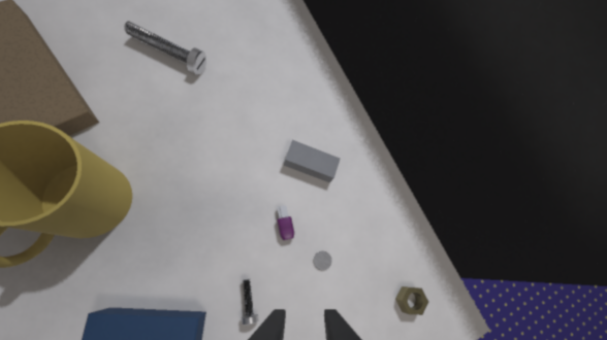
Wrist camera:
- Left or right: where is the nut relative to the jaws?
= right
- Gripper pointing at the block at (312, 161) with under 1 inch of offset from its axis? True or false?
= False.
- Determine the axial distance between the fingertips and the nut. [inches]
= 7.6
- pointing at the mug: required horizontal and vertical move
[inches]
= 11.1 to the left and 1.8 up
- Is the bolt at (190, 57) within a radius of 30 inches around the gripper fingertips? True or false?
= True.
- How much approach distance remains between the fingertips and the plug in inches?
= 7.8
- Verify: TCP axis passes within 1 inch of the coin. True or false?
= False.
